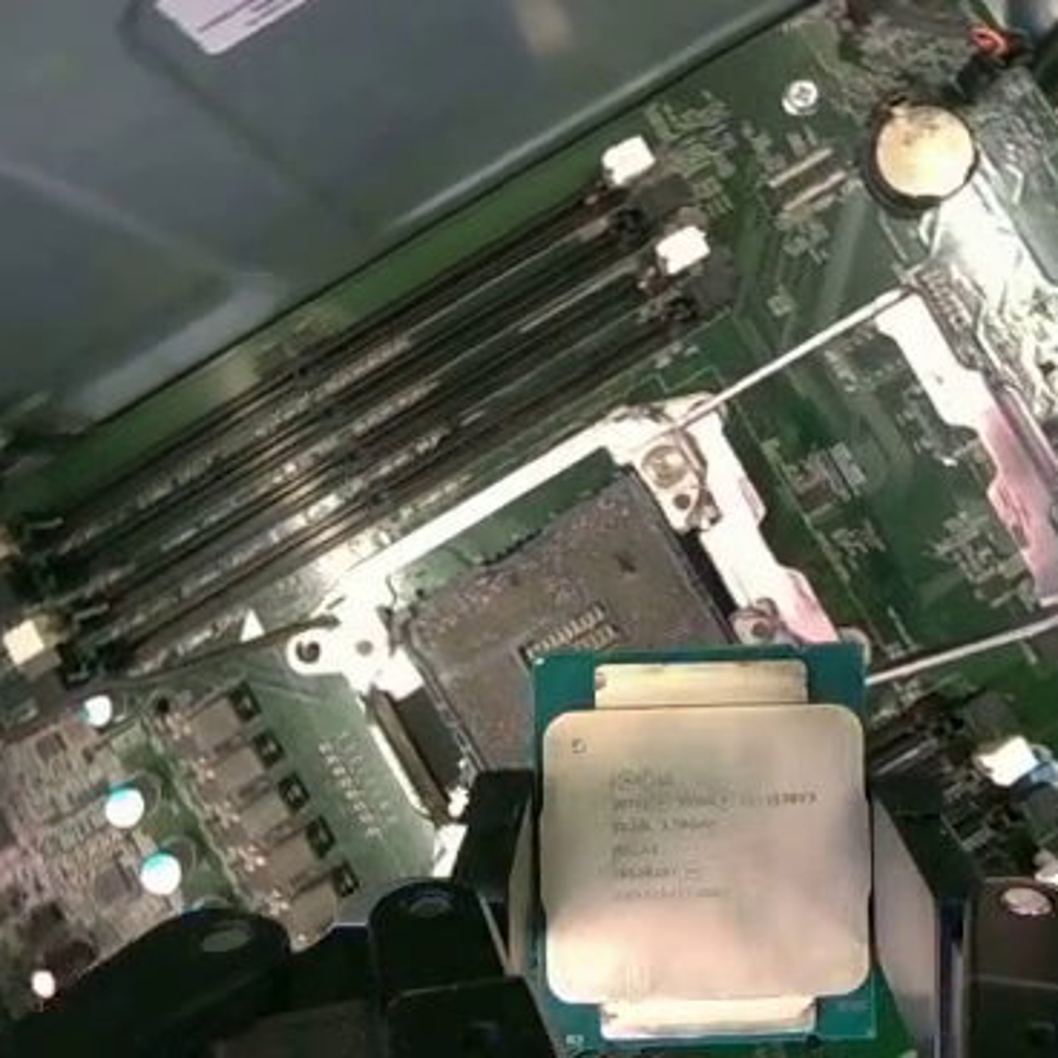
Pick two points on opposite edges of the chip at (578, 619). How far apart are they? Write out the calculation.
Actual size ≈ 5.7 cm
Edge pixels: (439, 704), (683, 556)
Size in the image = √((683 - 439)² + (704 - 556)²) = 285 px
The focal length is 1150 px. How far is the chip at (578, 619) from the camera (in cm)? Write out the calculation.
Depth = focal length × actual size / size in the image = 1150 × 5.7 / 285 = 23.0 cm
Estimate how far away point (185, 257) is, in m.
0.19
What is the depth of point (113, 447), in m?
0.24
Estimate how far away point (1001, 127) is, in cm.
23.9
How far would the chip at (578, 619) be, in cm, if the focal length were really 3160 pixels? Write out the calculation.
Depth = focal length × actual size / size in the image = 3160 × 5.7 / 285 = 63.2 cm
